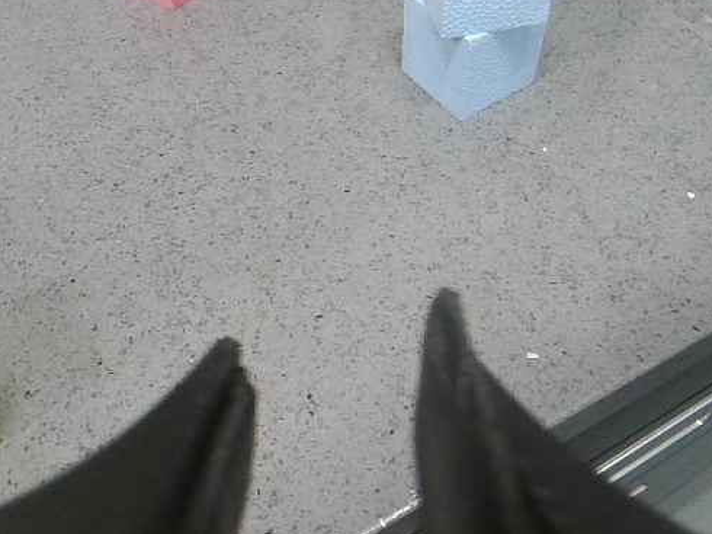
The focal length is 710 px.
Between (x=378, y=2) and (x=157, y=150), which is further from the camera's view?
(x=378, y=2)

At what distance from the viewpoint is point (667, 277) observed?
361 millimetres

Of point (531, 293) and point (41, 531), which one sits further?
point (531, 293)

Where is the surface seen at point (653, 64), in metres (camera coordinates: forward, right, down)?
(0.454, 0.188, -0.128)

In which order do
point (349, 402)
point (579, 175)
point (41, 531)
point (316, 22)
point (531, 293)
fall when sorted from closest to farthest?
1. point (41, 531)
2. point (349, 402)
3. point (531, 293)
4. point (579, 175)
5. point (316, 22)

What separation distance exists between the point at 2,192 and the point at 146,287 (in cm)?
11.3

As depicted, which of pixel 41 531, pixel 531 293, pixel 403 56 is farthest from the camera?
pixel 403 56

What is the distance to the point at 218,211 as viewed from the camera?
0.390 metres

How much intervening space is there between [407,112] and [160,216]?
15.9 centimetres

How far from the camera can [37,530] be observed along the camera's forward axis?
6.4cm

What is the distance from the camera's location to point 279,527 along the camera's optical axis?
11.59 inches

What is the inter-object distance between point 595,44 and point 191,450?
1.489 ft

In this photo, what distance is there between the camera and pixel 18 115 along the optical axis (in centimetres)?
43.8

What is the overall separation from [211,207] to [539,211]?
17.9 centimetres

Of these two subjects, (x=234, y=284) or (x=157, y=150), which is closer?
(x=234, y=284)

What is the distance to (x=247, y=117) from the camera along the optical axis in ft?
1.425

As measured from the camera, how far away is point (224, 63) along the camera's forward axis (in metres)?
0.464

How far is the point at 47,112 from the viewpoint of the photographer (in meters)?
0.440

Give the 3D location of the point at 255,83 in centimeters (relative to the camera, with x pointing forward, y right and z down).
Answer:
(45.2, -6.4, -11.7)

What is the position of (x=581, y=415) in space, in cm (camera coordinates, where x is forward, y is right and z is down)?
(32.2, 9.9, 6.5)

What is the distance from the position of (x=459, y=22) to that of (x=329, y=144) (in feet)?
0.331

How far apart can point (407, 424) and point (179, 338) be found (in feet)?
0.380

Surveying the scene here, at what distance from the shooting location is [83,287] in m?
0.363
